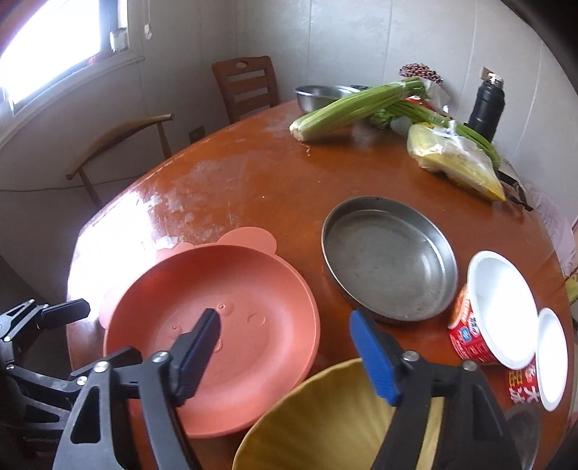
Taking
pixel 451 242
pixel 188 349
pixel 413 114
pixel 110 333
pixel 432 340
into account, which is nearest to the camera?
pixel 188 349

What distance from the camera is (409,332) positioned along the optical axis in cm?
15.2

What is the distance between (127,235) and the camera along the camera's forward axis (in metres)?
0.212

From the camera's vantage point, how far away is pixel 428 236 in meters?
0.204

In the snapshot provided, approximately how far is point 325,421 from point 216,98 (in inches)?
55.56

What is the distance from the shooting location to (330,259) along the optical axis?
19.1 centimetres

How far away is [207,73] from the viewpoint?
85.6 centimetres

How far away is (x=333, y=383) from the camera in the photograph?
11.1cm

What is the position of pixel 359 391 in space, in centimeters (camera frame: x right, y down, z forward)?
(4.6, 8.6, 11.4)

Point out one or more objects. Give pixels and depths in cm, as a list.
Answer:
- steel pan (388, 259): 19.6 cm
- table (259, 180): 27.1 cm
- orange plate (256, 355): 14.2 cm

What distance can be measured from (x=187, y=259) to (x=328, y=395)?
0.141m

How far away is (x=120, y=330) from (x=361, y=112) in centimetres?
46.2

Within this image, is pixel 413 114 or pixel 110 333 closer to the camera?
pixel 110 333

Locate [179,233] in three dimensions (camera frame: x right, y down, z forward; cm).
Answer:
(-11.2, -2.1, 21.3)

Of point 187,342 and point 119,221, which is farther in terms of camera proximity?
point 119,221

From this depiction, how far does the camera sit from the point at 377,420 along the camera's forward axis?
0.345 feet

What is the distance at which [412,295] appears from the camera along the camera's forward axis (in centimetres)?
17.1

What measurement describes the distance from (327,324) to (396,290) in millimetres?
70
